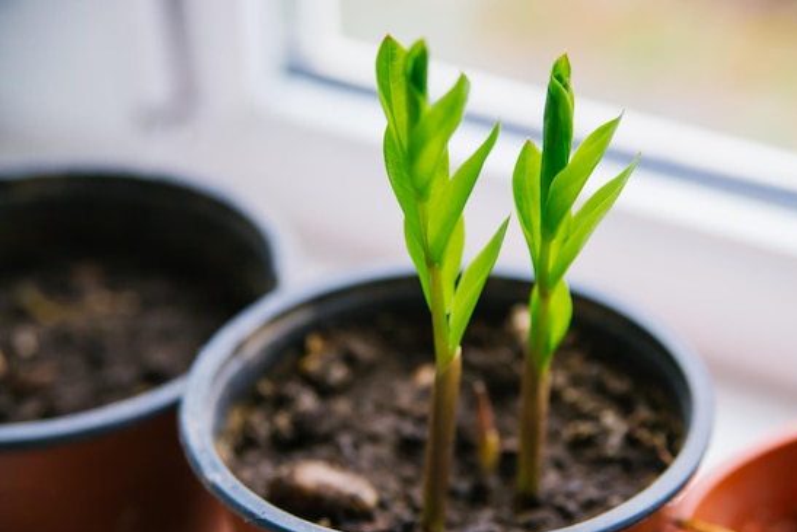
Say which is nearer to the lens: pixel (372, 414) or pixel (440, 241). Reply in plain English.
Looking at pixel (372, 414) and pixel (440, 241), the camera sits closer to pixel (440, 241).
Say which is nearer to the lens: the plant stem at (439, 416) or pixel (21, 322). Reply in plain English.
Looking at the plant stem at (439, 416) and pixel (21, 322), the camera sits closer to the plant stem at (439, 416).
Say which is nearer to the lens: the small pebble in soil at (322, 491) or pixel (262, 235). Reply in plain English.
Looking at the small pebble in soil at (322, 491) and pixel (262, 235), the camera sits closer to the small pebble in soil at (322, 491).
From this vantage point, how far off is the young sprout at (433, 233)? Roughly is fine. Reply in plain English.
Judging by eye, the young sprout at (433, 233) is 14 in from the camera.
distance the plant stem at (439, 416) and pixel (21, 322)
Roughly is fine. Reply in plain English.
Pixel (21, 322) lies at a distance from the plant stem at (439, 416) of about 8 in.
